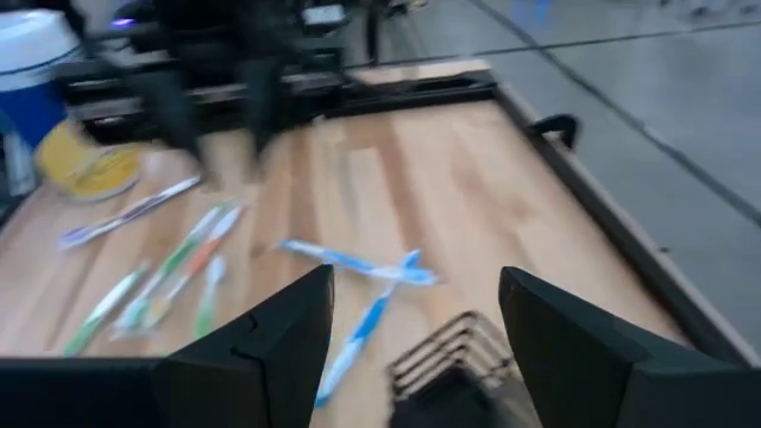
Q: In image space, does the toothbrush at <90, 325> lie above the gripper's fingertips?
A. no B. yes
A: A. no
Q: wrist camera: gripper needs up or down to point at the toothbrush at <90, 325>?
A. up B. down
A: B. down
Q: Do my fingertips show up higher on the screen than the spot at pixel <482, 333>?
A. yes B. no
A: A. yes
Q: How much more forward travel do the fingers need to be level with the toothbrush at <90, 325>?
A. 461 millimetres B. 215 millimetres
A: B. 215 millimetres
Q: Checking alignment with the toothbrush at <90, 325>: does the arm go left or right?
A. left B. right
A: A. left
